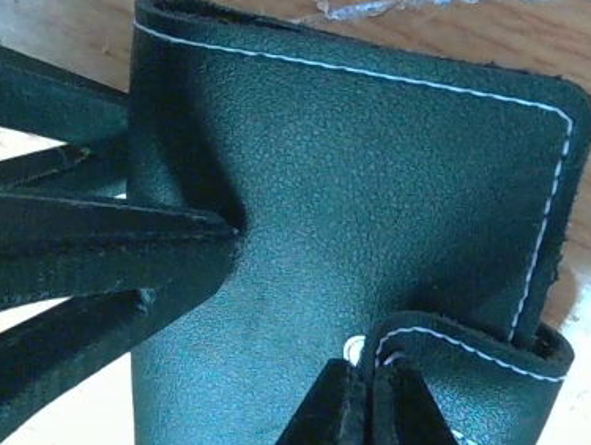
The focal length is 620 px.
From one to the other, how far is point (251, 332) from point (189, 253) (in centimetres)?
2.2

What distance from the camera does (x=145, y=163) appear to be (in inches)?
4.13

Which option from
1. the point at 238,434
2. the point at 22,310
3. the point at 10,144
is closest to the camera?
the point at 238,434

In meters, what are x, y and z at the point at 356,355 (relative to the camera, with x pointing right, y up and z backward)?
(0.010, -0.022, -0.104)

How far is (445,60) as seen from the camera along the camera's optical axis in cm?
7.7

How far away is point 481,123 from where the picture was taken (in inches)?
3.08

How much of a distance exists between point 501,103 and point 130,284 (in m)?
0.056

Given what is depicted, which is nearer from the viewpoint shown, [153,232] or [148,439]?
[153,232]

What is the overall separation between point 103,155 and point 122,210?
0.034 metres

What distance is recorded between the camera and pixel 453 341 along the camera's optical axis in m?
0.092

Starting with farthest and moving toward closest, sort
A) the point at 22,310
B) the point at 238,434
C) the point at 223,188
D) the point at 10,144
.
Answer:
the point at 22,310, the point at 10,144, the point at 238,434, the point at 223,188

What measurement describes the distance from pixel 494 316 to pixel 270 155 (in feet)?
0.135

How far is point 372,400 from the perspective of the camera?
82 millimetres

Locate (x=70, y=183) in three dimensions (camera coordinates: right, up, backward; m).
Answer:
(-0.041, 0.007, -0.117)

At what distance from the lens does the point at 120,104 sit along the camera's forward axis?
11.2cm

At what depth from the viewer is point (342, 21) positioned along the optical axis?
100 mm

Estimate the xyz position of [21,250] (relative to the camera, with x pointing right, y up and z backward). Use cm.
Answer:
(-3.1, -0.3, -7.4)

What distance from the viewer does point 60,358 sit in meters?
0.095

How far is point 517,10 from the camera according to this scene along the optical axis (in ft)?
0.289

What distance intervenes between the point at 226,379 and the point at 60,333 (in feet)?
0.103

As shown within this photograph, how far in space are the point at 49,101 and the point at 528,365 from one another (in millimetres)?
87

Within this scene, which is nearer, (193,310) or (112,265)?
(112,265)

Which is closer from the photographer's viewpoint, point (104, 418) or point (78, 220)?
point (78, 220)
